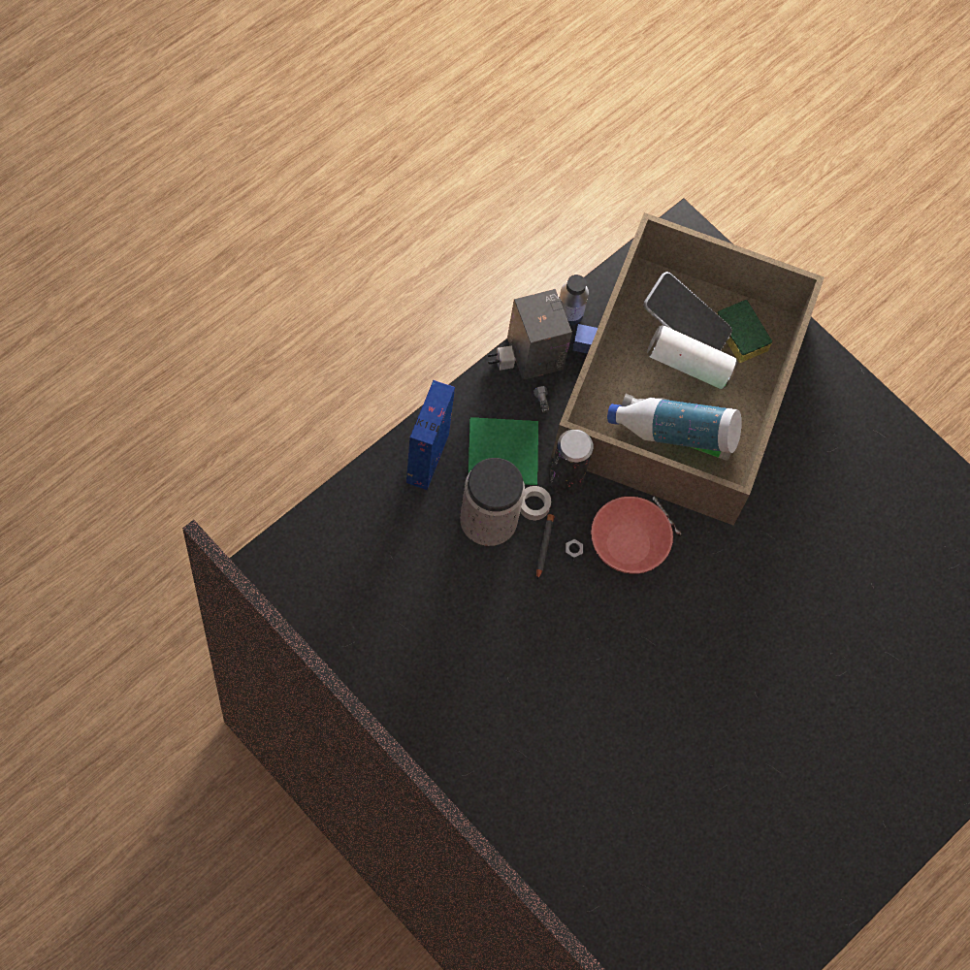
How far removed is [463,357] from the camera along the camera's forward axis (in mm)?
3773

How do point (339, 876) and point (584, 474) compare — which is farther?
point (339, 876)

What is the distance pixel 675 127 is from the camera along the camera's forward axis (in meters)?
4.04

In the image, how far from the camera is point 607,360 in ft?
9.56

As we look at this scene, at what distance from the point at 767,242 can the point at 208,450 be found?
4.181 feet

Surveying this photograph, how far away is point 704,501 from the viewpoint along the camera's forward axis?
9.128 ft

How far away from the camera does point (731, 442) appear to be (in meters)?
2.73

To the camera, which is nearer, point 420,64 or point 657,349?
point 657,349

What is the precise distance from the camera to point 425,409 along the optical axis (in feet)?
8.78

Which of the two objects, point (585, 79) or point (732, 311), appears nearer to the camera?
point (732, 311)

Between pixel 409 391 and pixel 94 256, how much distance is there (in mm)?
719

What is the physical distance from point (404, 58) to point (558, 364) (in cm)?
142.7

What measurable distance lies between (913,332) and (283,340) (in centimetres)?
132.2

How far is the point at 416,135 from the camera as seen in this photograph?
397.9cm

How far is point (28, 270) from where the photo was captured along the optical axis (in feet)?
12.41

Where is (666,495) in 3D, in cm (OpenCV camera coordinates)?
(27.9, 1.6, 281.2)

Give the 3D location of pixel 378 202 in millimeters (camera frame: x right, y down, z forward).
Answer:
(-226, -602, 3905)
